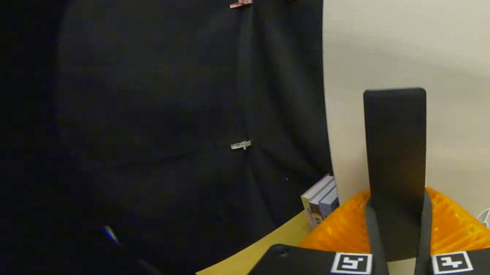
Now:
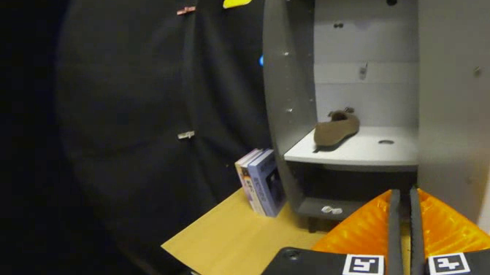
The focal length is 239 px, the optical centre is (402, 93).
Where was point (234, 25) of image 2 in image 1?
[299, 19]
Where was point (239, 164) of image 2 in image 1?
[306, 197]
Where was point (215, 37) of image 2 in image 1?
[277, 33]
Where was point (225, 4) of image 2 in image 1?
out of view
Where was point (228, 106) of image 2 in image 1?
[295, 113]
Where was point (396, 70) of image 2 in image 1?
out of view
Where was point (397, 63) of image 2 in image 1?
out of view
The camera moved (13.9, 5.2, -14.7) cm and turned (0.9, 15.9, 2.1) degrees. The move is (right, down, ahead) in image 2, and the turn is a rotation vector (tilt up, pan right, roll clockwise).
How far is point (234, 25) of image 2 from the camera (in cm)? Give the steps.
In image 1: (299, 19)
Lens distortion: too large to triangulate
Depth: about 86.0 cm
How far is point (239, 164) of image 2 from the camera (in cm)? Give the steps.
In image 1: (306, 197)
Lens distortion: too large to triangulate
Depth: about 55.4 cm
